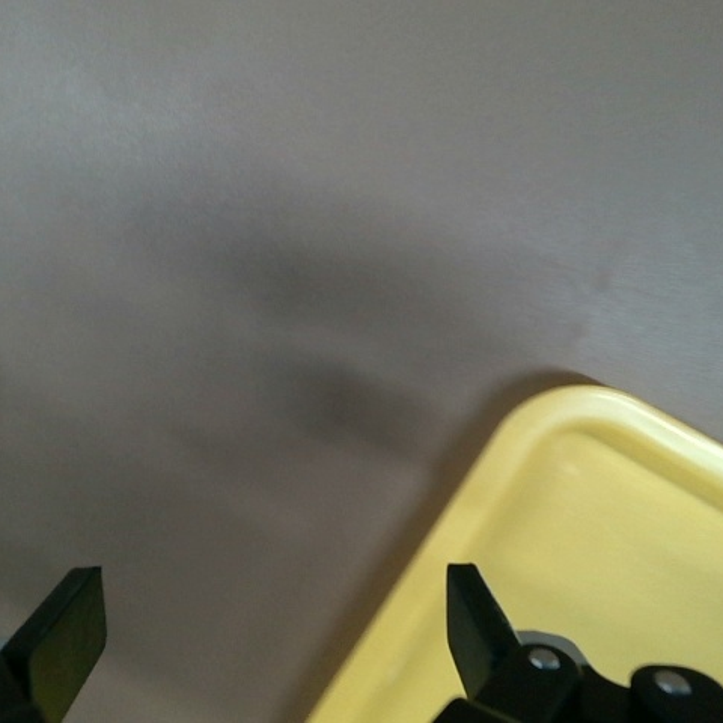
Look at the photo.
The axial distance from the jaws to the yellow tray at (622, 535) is 3.1 inches.
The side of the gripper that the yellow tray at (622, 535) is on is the right.
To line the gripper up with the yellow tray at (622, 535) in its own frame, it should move 5.6 inches to the right and 0.9 inches down.
